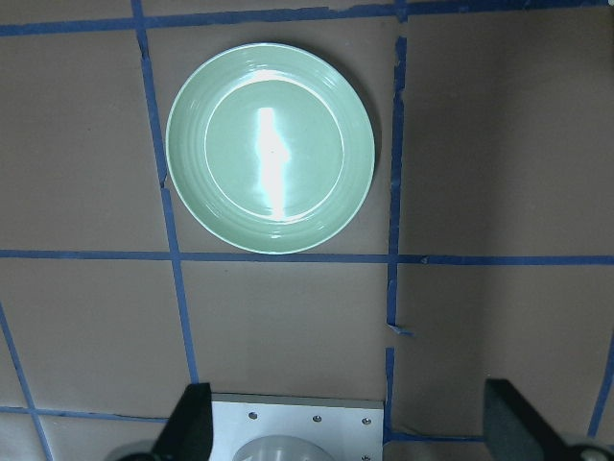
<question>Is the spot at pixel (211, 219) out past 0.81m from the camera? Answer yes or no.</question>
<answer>no</answer>
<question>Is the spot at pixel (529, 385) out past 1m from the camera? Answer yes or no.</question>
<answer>no</answer>
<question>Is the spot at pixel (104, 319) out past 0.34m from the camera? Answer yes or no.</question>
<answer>yes</answer>
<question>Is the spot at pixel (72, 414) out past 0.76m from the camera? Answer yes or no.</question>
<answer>no</answer>
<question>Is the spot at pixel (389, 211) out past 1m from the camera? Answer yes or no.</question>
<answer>no</answer>
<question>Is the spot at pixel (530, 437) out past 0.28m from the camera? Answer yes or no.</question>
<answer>no</answer>
